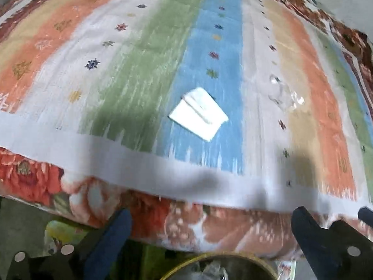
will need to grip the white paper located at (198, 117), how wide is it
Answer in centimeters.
approximately 6.8 centimeters
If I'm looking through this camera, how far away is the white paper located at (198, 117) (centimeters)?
approximately 26.5 centimeters
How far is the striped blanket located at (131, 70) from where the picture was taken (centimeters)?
approximately 26.1 centimeters
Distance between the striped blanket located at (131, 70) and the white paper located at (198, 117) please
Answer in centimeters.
approximately 12.8 centimeters
